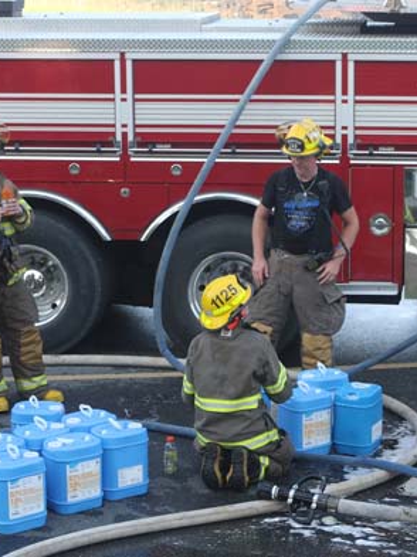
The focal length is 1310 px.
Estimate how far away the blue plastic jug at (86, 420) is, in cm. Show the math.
Edges: (62, 421), (116, 416)
Physical size ≈ 27.3 cm
Size in the image = √((116 − 62)² + (421 − 416)²) = 54 px
Distance = focal length × physical size / size in the image = 1310 × 27.3 / 54 = 662.3 cm
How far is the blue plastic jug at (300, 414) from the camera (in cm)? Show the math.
Edges: (302, 382), (302, 452)
Physical size ≈ 37.4 cm
Size in the image = 452 − 382 = 70 px
Distance = focal length × physical size / size in the image = 1310 × 37.4 / 70 = 699.9 cm
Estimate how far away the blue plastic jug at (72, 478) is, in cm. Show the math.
Edges: (72, 432), (72, 514)
Physical size ≈ 38.6 cm
Size in the image = 514 − 432 = 82 px
Distance = focal length × physical size / size in the image = 1310 × 38.6 / 82 = 616.7 cm
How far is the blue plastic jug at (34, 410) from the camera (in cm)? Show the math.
Edges: (9, 415), (64, 406)
Physical size ≈ 28.5 cm
Size in the image = √((64 − 9)² + (415 − 406)²) = 56 px
Distance = focal length × physical size / size in the image = 1310 × 28.5 / 56 = 666.7 cm
